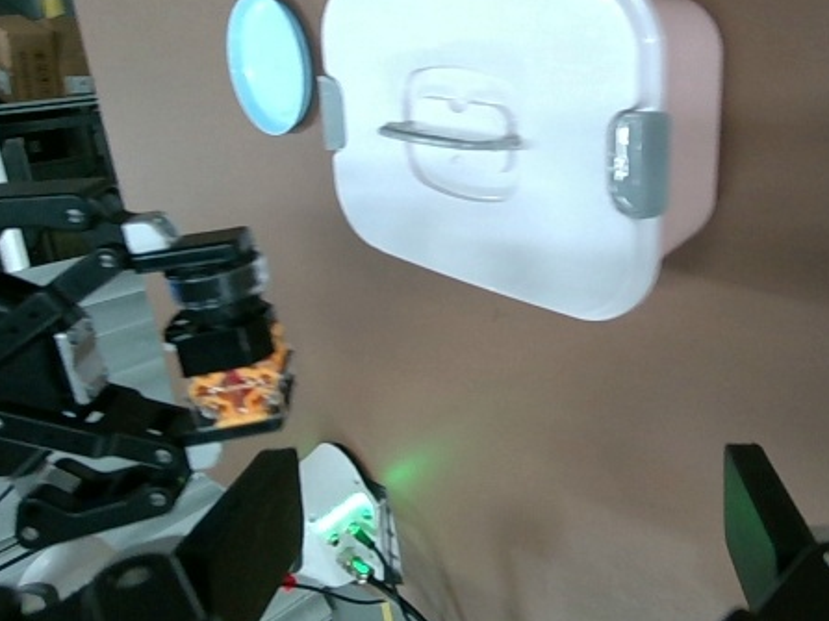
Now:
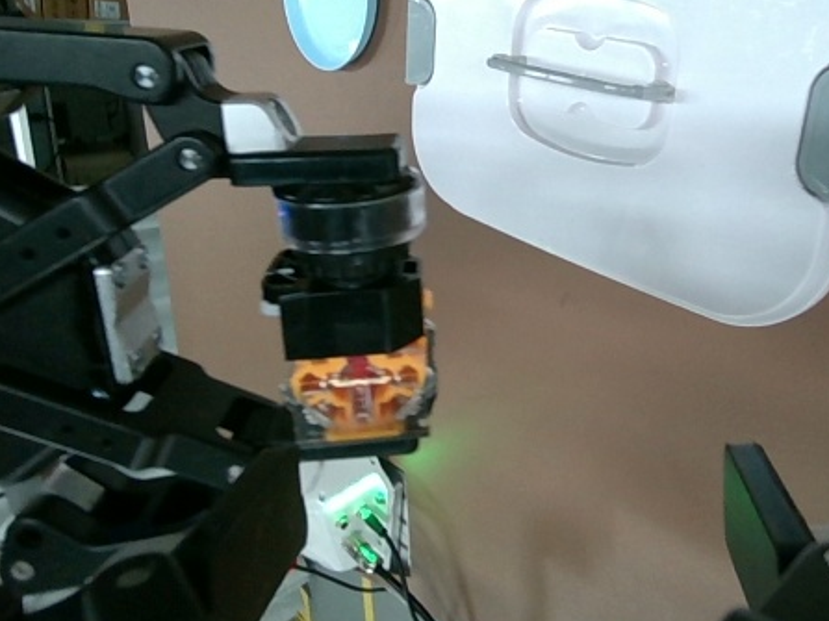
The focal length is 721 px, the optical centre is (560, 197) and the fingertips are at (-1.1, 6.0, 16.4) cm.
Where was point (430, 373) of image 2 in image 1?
[281, 378]
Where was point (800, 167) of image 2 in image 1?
[611, 193]
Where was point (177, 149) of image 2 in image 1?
[97, 256]
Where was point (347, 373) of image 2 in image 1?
[226, 382]
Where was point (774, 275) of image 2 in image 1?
[608, 277]
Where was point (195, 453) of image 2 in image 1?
[134, 444]
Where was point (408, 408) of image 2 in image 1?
[270, 401]
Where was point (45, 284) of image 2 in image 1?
[25, 347]
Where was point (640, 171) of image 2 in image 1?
[507, 205]
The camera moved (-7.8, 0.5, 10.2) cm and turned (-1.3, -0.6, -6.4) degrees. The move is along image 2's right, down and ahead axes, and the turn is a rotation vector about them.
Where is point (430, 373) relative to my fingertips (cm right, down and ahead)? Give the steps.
Same point in image 1: (281, 378)
Lens distortion: small
Corrected for the turn = (281, 378) rotated by (1.3, 0.6, 6.4) degrees = (274, 329)
Parallax in x = 274 - 430 = -156 px
Pixels from centre = 274 - 560 = -286 px
Depth = (focal length · move right - pixels from centre · move ahead) / parallax = (721 · (-7.8) - (-286) · 10.2) / (-156) = (-5623.8 - (-2917.2)) / (-156) = -2706.6 / (-156) = 17.3 cm
Right of the camera = (x - centre x) · depth / focal length = (430 - 560) · 17.3 / 721 = -3.1 cm
Down from the camera = (y - centre y) · depth / focal length = (373 - 197) · 17.3 / 721 = 4.2 cm
Offset = (right, down, depth) - fingertips = (-3.1, 4.2, 17.3) - (-1.1, 6.0, 16.4) = (-2.0, -1.8, 0.9) cm
Between the fingers? maybe
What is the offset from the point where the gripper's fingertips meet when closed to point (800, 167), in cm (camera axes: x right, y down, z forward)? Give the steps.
Same point in image 1: (611, 193)
Lens distortion: small
Corrected for the turn = (611, 193) rotated by (1.3, 0.6, 6.4) degrees = (620, 183)
Parallax in x = 620 - 800 = -180 px
Pixels from centre = 620 - 560 = 60 px
Depth = (focal length · move right - pixels from centre · move ahead) / parallax = (721 · (-7.8) - 60 · 10.2) / (-180) = (-5623.8 - 612) / (-180) = -6235.8 / (-180) = 34.6 cm
Right of the camera = (x - centre x) · depth / focal length = (800 - 560) · 34.6 / 721 = 11.5 cm
Down from the camera = (y - centre y) · depth / focal length = (167 - 197) · 34.6 / 721 = -1.4 cm
Offset = (right, down, depth) - fingertips = (11.5, -1.4, 34.6) - (-1.1, 6.0, 16.4) = (12.6, -7.4, 18.2) cm
Between the fingers? no
